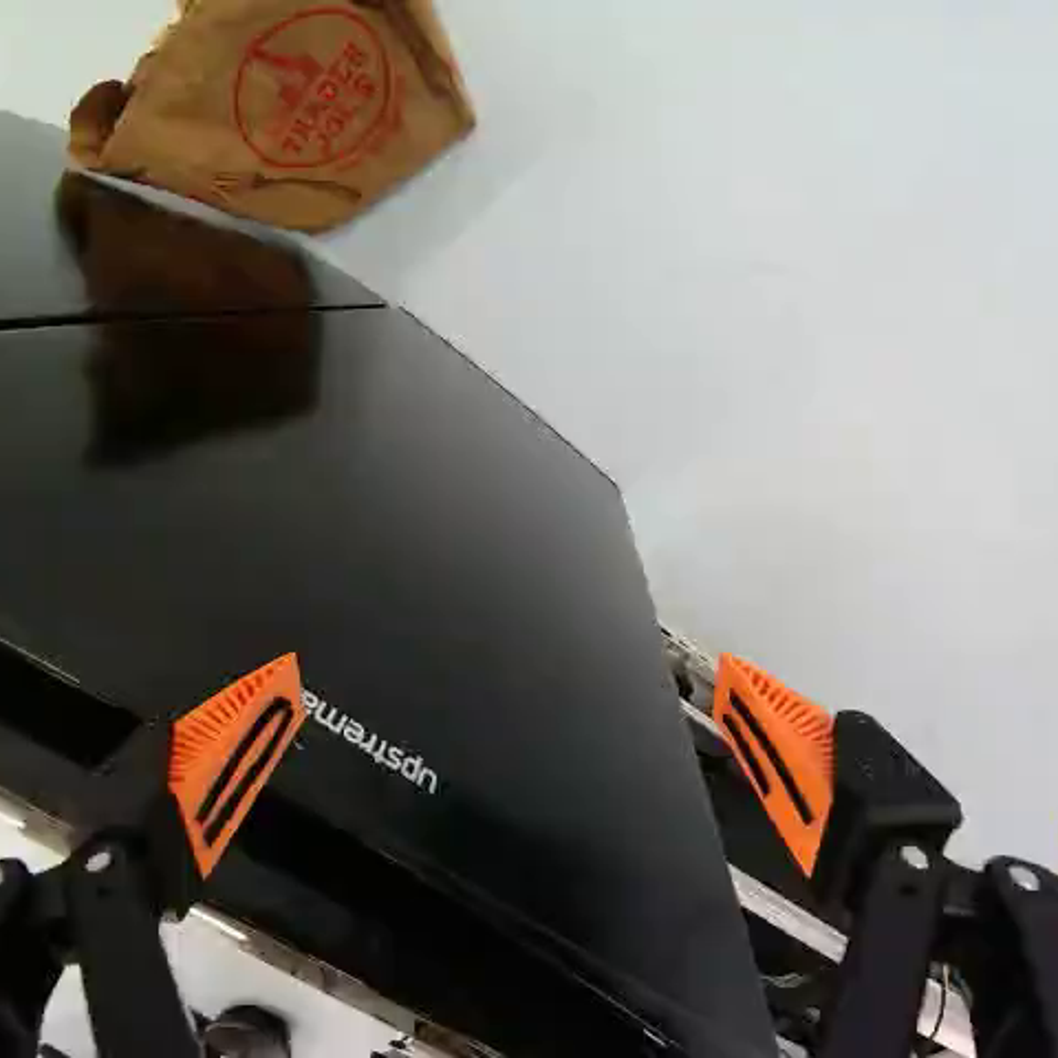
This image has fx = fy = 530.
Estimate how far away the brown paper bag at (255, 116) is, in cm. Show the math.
True size ≈ 45.2 cm
Edge pixels: (73, 116), (472, 116)
Apparent size = 472 - 73 = 399 px
Depth = focal length · true size / apparent size = 530 · 45.2 / 399 = 60.0 cm
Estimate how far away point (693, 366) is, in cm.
83.9
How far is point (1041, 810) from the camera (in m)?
1.12
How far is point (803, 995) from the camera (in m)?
0.59
